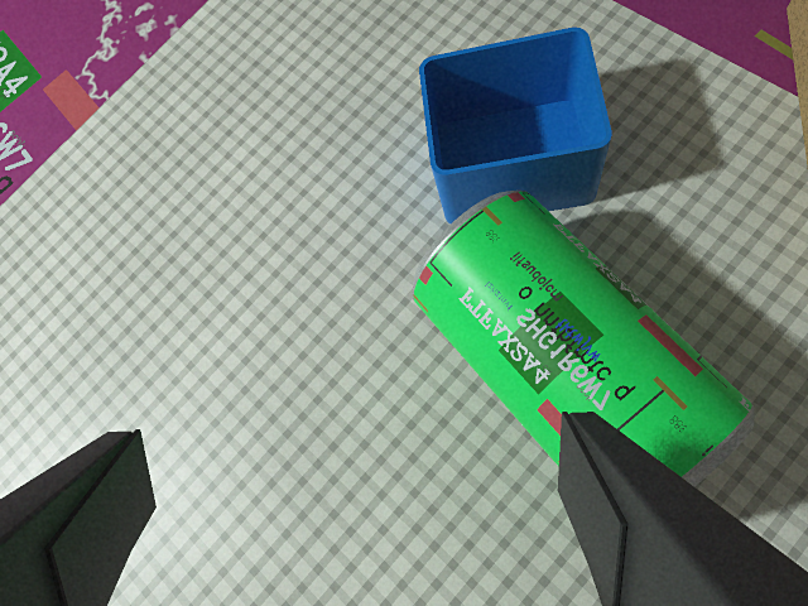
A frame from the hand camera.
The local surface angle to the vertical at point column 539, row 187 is 0 deg.
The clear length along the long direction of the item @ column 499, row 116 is 69 mm.
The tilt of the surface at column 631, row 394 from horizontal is 3 deg.
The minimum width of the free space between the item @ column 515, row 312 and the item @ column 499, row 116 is 9 mm.
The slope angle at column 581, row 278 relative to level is 28 deg.
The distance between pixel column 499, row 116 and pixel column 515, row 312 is 138 mm.
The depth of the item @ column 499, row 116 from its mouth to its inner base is 49 mm.
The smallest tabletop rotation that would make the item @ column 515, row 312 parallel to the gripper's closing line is 54 deg.
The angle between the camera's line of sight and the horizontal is 70 deg.
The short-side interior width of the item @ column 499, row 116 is 56 mm.
